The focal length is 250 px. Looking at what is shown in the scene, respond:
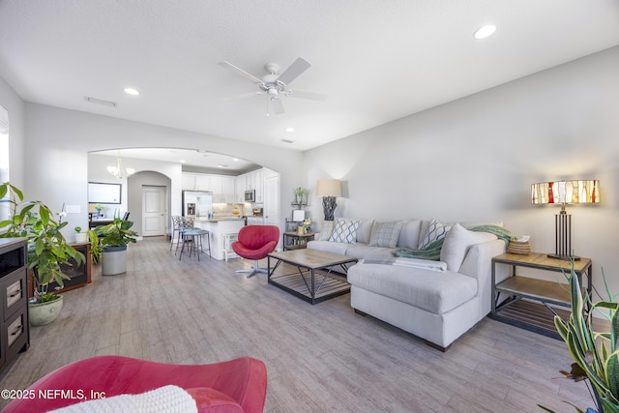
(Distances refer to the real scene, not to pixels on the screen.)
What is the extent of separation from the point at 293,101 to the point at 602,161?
3462 mm

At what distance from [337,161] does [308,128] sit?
1165 millimetres

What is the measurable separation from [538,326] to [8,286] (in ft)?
14.2

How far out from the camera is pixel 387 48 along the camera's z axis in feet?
7.71

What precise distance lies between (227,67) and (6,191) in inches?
82.0

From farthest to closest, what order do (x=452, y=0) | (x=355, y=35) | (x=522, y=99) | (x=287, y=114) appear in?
(x=287, y=114)
(x=522, y=99)
(x=355, y=35)
(x=452, y=0)

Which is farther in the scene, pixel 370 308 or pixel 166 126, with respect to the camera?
pixel 166 126

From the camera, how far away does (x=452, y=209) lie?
3.57 metres

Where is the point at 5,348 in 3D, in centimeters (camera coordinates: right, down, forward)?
(-207, 97, 167)

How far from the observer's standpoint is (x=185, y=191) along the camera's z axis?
8219 mm

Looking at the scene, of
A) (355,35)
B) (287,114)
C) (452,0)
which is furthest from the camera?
(287,114)

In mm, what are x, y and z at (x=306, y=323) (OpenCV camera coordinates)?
(-34, 1175, 2467)

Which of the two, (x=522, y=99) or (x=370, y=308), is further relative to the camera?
(x=522, y=99)

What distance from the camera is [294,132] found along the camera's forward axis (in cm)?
479

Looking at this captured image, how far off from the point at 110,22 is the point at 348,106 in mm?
2767

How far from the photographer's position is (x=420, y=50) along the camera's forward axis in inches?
93.8

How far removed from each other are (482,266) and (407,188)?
6.61ft

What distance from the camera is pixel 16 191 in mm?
2148

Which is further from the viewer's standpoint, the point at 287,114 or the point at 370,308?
the point at 287,114

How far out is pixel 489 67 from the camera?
268cm

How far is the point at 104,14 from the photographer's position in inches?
76.0

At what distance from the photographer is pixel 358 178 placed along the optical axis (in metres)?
4.98

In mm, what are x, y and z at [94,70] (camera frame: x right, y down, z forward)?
(-2331, -1477, 2662)
